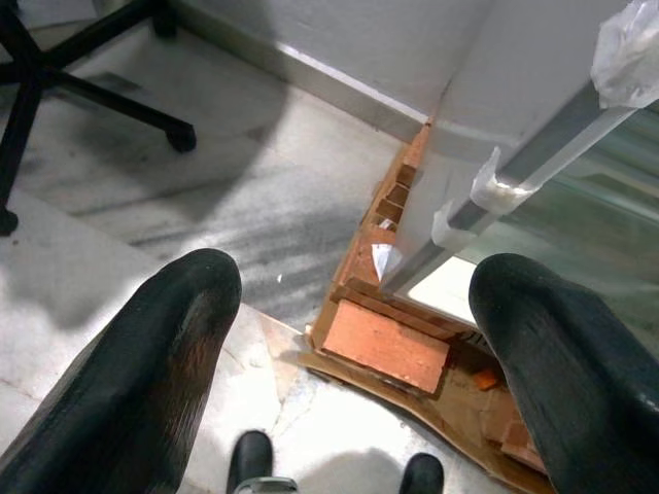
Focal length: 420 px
Pixel (555, 171) vs pixel (374, 448): is the first one nearer the camera? (yes/no)
Answer: yes
Pixel (130, 68) vs pixel (598, 101): is the first one nearer the camera? (yes/no)
Answer: no
Pixel (282, 431) vs pixel (265, 98): is the first one nearer the camera? (yes/no)
Answer: yes
